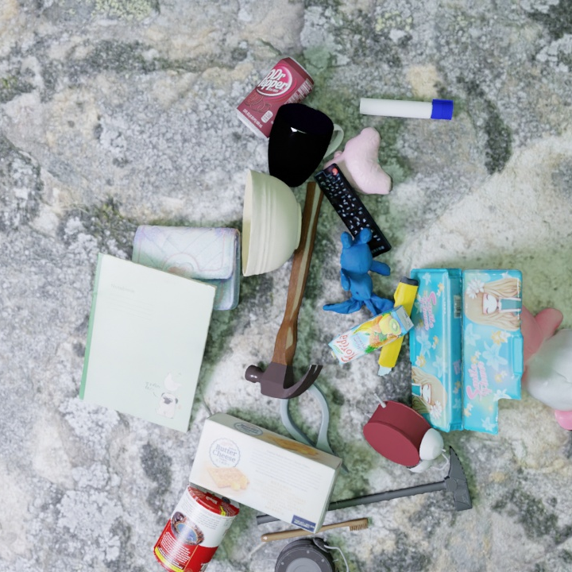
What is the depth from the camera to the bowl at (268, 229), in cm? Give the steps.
Opposite edges: (256, 171), (250, 276)
Physical span across the line of sight ≈ 15.0 cm
Span in the image = √((256 − 250)² + (276 − 171)²) = 105 px
Focal length ≈ 730 px
Depth = focal length × physical span / span in the image = 730 × 15.0 / 105 = 104.3 cm
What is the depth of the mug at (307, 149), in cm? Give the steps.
Opposite edges: (296, 103), (296, 187)
Physical span across the line of sight ≈ 12.1 cm
Span in the image = 187 − 103 = 84 px
Depth = focal length × physical span / span in the image = 730 × 12.1 / 84 = 105.2 cm
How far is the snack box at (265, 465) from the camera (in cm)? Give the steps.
Opposite edges: (198, 445), (330, 496)
Physical span across the line of sight ≈ 20.8 cm
Span in the image = √((330 − 198)² + (496 − 445)²) = 142 px
Depth = focal length × physical span / span in the image = 730 × 20.8 / 142 = 106.9 cm
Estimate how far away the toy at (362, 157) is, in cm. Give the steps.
Opposite edges: (369, 127), (368, 194)
Physical span across the line of sight ≈ 9.8 cm
Span in the image = √((369 − 368)² + (194 − 127)²) = 67 px
Depth = focal length × physical span / span in the image = 730 × 9.8 / 67 = 106.8 cm
